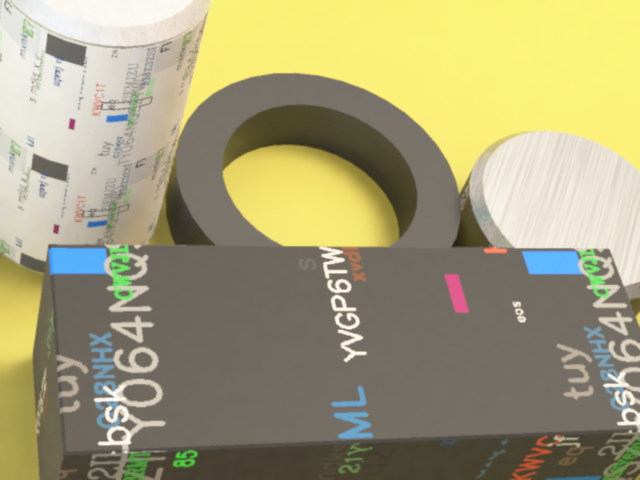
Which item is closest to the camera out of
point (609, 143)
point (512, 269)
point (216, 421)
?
point (216, 421)

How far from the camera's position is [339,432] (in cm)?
37.7

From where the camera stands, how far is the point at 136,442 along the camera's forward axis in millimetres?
359

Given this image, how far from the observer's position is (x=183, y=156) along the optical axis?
18.93 inches

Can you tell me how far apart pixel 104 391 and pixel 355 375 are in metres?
0.075

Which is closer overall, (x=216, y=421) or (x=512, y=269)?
(x=216, y=421)

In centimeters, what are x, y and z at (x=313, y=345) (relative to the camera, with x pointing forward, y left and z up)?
(39.4, 0.2, -3.2)

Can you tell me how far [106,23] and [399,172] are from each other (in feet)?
0.567

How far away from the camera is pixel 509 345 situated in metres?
0.413

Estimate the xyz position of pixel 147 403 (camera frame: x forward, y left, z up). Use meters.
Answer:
(0.367, 0.049, -0.046)

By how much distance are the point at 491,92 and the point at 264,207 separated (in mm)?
135

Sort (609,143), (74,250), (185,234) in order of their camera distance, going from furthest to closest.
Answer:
(609,143) > (185,234) > (74,250)

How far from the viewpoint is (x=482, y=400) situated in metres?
0.397

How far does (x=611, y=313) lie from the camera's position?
0.432 meters

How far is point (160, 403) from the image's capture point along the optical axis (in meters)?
0.368

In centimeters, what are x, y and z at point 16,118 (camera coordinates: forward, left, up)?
(40.5, 9.4, 3.8)

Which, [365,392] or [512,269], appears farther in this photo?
[512,269]

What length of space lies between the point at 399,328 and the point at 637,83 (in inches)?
10.27

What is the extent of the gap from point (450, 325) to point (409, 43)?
8.33 inches

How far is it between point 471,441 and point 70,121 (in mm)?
155

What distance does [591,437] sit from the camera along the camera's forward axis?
0.402 meters

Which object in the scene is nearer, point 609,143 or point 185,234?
point 185,234

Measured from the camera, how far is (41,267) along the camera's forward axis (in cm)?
45.4
